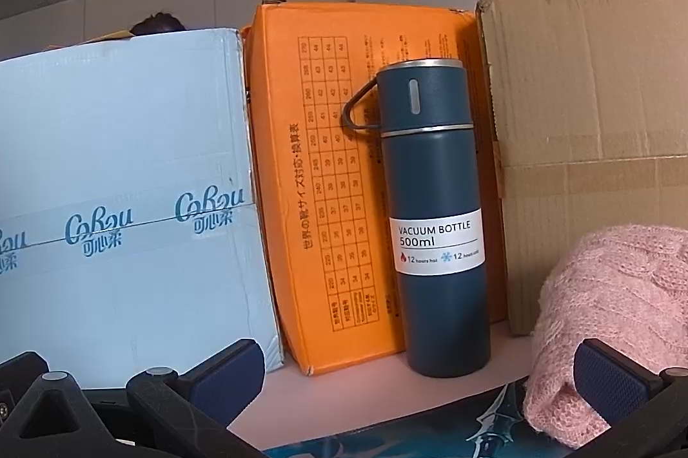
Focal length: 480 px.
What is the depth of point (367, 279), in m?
0.358
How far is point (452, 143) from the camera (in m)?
0.303
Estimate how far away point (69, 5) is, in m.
2.891
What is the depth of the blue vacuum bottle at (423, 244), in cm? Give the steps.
Actual span: about 21.3 cm
Edge pixels: (399, 62), (441, 376)
Span in the image = sqrt((441 - 399)^2 + (376 - 62)^2) = 317 px
Depth = focal length * actual span / span in the image = 480 * 21.3 / 317 = 32.3 cm
